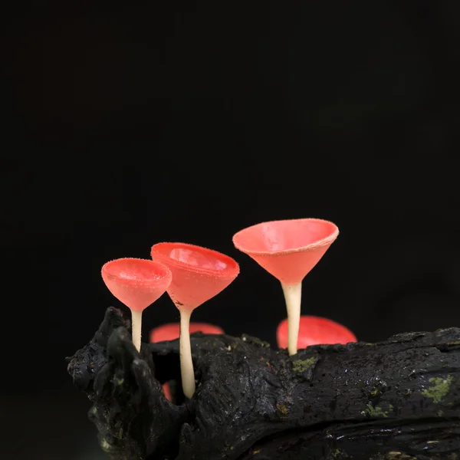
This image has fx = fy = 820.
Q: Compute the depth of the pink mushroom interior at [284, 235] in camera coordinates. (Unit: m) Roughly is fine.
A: about 0.21 metres
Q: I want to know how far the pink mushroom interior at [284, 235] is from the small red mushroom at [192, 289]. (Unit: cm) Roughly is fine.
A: about 4 centimetres
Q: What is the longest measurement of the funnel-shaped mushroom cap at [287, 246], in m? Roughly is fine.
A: about 0.02 metres
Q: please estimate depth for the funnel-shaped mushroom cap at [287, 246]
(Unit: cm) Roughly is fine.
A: about 20 centimetres
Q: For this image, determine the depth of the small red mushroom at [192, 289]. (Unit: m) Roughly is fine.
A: about 0.18 metres
